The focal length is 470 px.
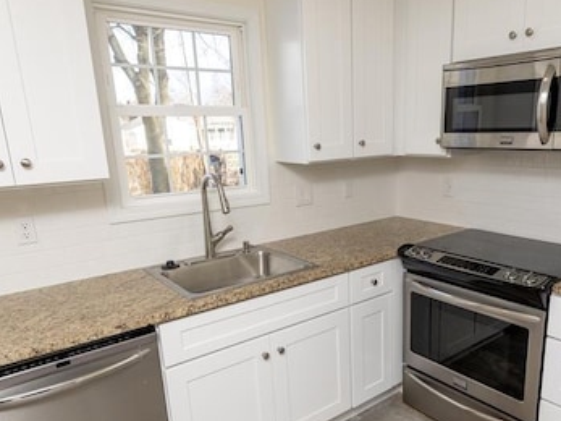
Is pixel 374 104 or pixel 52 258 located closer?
pixel 52 258

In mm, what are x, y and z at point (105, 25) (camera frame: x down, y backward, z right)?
(-797, -2257, -746)

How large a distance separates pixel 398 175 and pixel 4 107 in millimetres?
2302

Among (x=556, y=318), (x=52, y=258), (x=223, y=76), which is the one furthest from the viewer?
(x=223, y=76)

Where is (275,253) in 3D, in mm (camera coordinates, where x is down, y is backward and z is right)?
(230, -2477, -16)

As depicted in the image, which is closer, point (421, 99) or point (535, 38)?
point (535, 38)

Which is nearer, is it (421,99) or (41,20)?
(41,20)

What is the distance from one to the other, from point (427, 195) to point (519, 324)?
131cm

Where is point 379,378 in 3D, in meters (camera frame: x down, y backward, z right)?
(0.92, -2.46, 0.54)

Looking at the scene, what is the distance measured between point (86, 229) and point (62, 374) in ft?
2.55

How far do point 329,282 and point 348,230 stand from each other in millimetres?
791

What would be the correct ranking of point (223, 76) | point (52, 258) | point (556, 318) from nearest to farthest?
point (556, 318) → point (52, 258) → point (223, 76)

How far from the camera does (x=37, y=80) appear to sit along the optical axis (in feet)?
5.88

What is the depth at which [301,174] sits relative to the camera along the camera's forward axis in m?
2.79

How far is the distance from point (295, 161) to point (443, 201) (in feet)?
3.45

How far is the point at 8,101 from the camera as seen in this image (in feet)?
5.75

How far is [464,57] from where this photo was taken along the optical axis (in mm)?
2352

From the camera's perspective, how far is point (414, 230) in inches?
111

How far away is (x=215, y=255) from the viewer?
2.45m

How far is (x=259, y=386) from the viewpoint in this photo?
2027mm

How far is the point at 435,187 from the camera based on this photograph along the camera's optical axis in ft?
9.78

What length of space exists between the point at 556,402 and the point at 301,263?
4.20 ft

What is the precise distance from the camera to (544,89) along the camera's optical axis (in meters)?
1.89
